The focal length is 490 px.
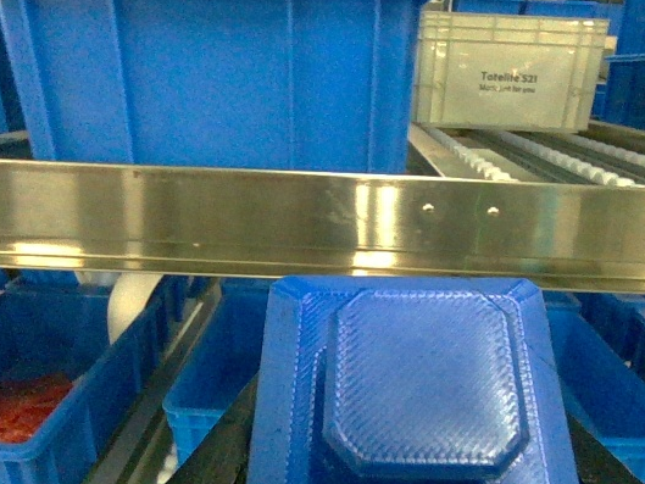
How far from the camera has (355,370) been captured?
0.209 feet

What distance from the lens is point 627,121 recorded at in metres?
1.150

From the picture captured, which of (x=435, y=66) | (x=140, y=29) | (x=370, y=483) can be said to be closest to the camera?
(x=370, y=483)

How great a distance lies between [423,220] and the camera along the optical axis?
0.397 metres

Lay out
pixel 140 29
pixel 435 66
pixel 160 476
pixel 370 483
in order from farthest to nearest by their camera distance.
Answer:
pixel 435 66
pixel 160 476
pixel 140 29
pixel 370 483

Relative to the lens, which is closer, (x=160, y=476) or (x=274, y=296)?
(x=274, y=296)

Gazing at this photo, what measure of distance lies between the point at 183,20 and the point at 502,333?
0.392m

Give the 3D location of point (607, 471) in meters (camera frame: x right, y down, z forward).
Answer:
(0.041, 0.033, 0.066)

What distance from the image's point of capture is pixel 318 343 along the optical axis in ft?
0.220

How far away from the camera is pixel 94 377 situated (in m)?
0.813

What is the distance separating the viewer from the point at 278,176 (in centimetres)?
38.4

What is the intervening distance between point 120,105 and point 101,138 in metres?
0.033

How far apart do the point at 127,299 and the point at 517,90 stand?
927 millimetres

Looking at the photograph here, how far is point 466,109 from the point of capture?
1.048 m

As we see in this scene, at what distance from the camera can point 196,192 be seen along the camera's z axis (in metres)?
0.392

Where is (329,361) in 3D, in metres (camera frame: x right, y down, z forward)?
(0.001, 0.016, 0.065)

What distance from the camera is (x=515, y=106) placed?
1.044 m

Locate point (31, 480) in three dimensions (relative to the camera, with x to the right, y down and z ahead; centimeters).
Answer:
(-39.3, 32.5, 67.3)

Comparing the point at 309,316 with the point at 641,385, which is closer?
the point at 309,316

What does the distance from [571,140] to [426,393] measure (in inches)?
42.64

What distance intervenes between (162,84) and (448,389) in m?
0.400

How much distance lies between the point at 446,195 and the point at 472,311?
0.332m

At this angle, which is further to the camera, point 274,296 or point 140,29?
point 140,29
